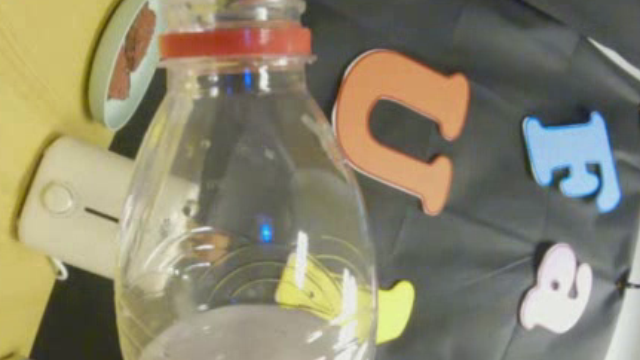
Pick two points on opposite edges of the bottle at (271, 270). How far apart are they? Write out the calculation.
Real size ≈ 5.3 cm
Edge pixels: (116, 279), (374, 265)
Size in the image = √((374 - 116)² + (279 - 265)²) = 258 px
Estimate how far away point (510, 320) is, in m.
0.998
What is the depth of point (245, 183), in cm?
8.9
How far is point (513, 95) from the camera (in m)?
1.101
